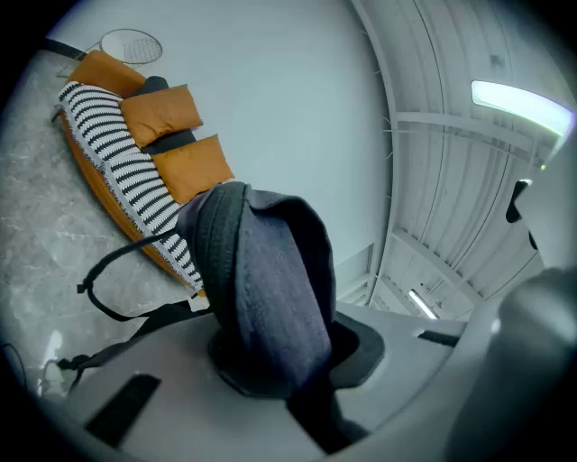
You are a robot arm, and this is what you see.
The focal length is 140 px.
farther item, the point at x=238, y=159 vs the point at x=185, y=279: the point at x=238, y=159
the point at x=223, y=111 or the point at x=290, y=151 farther away: the point at x=290, y=151
the point at x=221, y=130 camera depth: 92.5 cm
the point at x=246, y=169 distance from viewpoint: 117.9 cm
distance between the point at x=223, y=111 and the point at x=185, y=279: 130.5 cm
the point at x=392, y=180 camera distance: 183.8 cm
